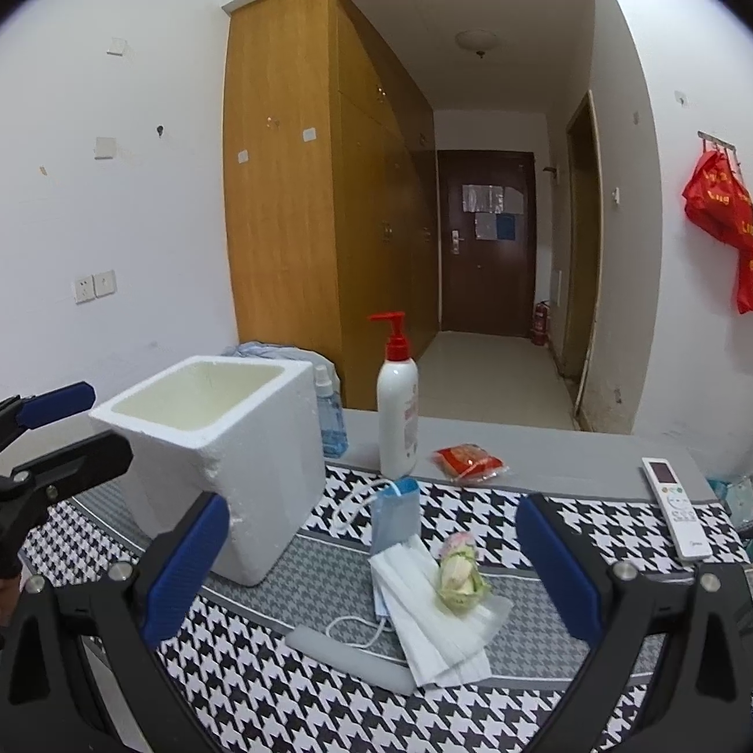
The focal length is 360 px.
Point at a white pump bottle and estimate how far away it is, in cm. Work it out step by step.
Pixel: (397, 406)
Opposite edges: (376, 396), (418, 394)
Size in pixels = sqrt((418 - 376)^2 + (396 - 394)^2) = 42 px
Actual size: about 4.9 cm
Distance = focal length * actual size / size in pixels = 360 * 4.9 / 42 = 42.0 cm
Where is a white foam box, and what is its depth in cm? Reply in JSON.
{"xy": [214, 441], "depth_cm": 22.5}
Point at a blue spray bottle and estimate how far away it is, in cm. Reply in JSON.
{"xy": [329, 416], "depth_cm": 46.4}
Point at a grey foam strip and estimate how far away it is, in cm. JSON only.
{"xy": [347, 657], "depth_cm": 21.3}
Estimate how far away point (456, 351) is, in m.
3.206
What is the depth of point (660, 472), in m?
0.348
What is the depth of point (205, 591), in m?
0.272
